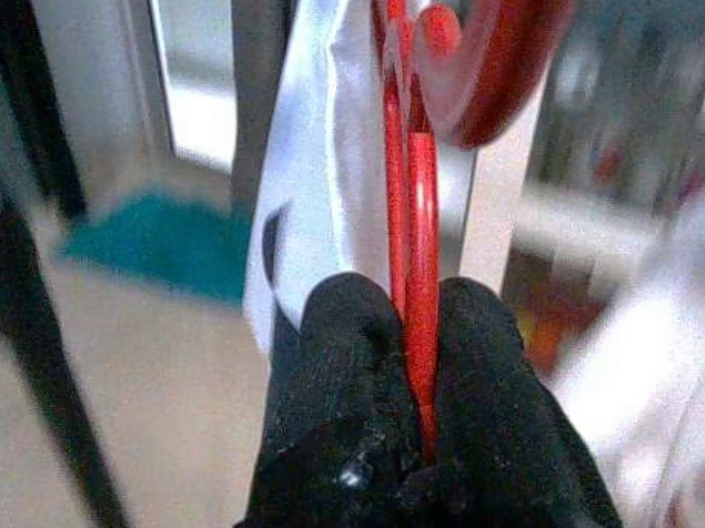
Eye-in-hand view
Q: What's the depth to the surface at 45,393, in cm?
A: Approximately 31.1 cm.
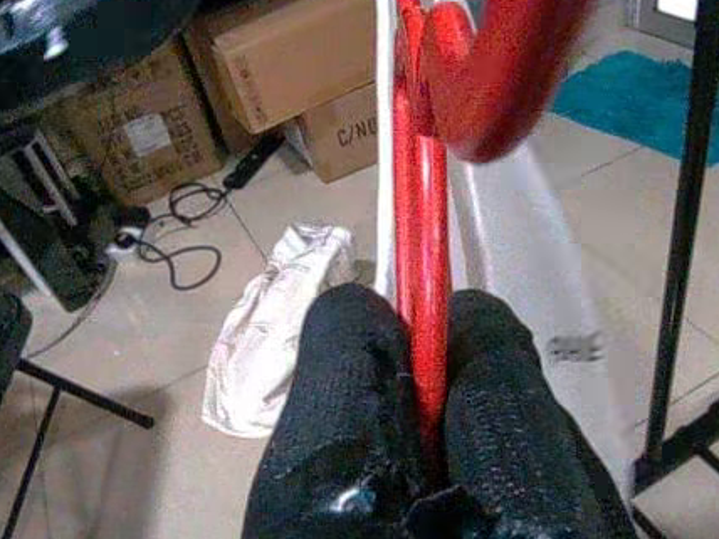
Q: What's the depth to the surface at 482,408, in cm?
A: Approximately 6.7 cm.
